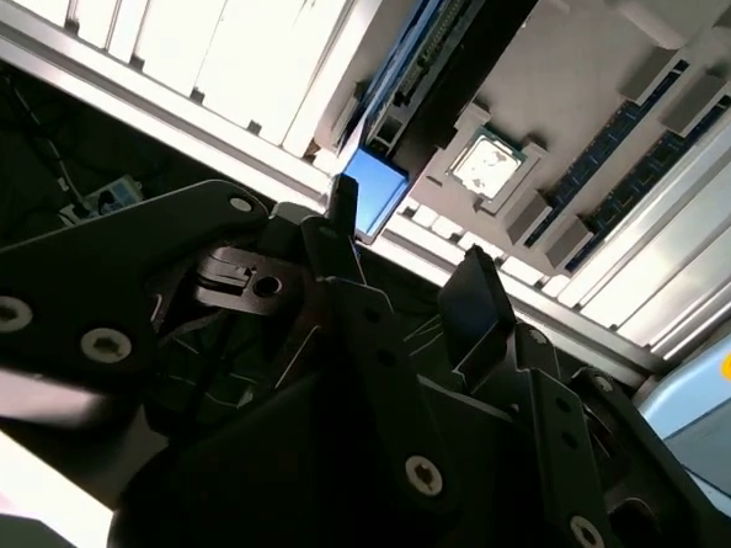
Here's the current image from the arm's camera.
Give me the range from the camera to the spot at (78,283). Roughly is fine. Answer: 7 centimetres
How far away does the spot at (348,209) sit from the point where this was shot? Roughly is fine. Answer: 13 centimetres
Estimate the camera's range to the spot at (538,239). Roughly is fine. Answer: 31 centimetres
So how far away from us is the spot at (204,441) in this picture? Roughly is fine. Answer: 6 centimetres
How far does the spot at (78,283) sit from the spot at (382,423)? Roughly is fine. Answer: 5 centimetres
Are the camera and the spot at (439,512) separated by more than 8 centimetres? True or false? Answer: False
